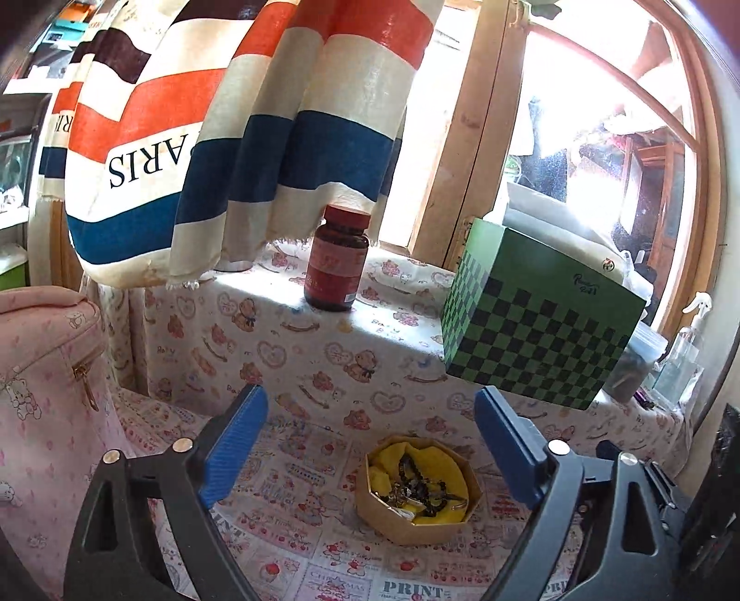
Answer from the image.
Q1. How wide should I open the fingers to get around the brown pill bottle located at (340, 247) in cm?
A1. 5.3 cm

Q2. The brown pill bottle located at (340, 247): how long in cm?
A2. 10.3 cm

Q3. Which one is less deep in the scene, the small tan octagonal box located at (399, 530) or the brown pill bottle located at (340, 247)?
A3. The small tan octagonal box

